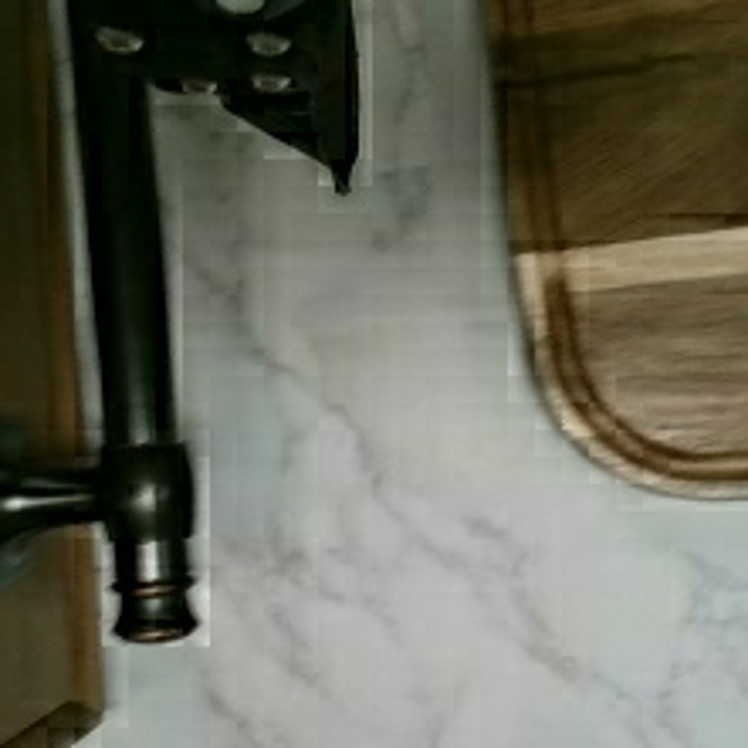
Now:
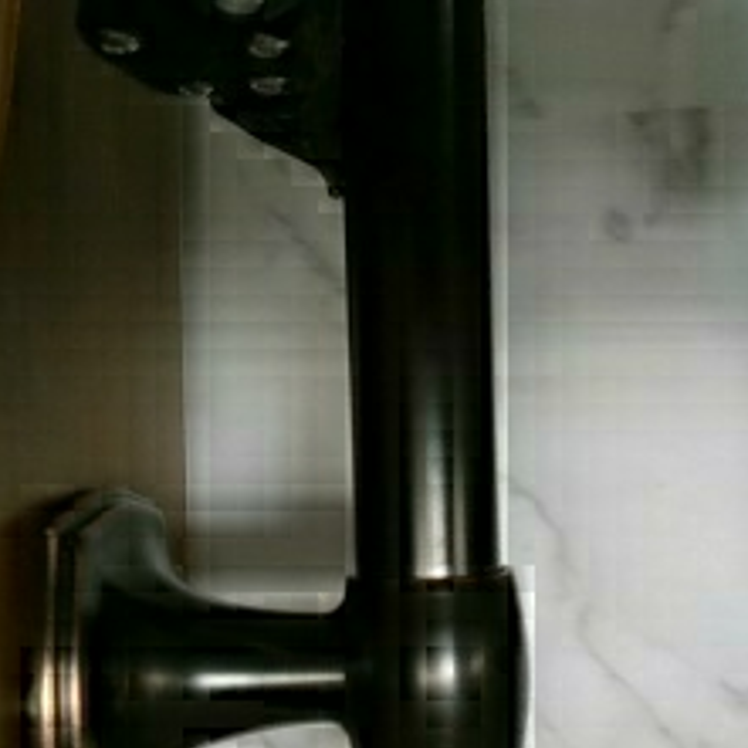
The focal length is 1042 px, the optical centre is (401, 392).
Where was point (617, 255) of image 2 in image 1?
[382, 262]
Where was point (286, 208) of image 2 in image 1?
[181, 247]
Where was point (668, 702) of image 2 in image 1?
[429, 531]
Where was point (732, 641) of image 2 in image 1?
[465, 492]
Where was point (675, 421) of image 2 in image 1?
[423, 361]
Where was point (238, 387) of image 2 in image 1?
hidden
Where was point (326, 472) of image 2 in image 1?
[217, 406]
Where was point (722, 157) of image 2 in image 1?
[441, 197]
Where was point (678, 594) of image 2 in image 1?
[431, 466]
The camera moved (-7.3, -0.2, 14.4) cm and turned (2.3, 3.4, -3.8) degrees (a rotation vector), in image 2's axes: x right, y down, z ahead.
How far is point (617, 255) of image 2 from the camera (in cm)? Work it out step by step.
Same point in image 1: (382, 262)
Lens distortion: small
Corrected for the turn = (382, 262) rotated by (-2.3, -3.4, 3.8) degrees = (328, 301)
Shift in x = 328 - 617 = -289 px
Pixels from centre = 328 - 401 = -73 px
Depth = (focal length × move right - pixels from centre × move ahead) / shift = (1042 × (-7.3) - (-73) × 14.4) / (-289) = (-7606.6 - (-1051.2)) / (-289) = -6555.4 / (-289) = 22.7 cm
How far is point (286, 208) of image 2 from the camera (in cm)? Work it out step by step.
Same point in image 1: (181, 247)
Lens distortion: small
Corrected for the turn = (181, 247) rotated by (-2.3, -3.4, 3.8) degrees = (126, 271)
Shift in x = 126 - 286 = -160 px
Pixels from centre = 126 - 401 = -275 px
Depth = (focal length × move right - pixels from centre × move ahead) / shift = (1042 × (-7.3) - (-275) × 14.4) / (-160) = (-7606.6 - (-3960)) / (-160) = -3646.6 / (-160) = 22.8 cm
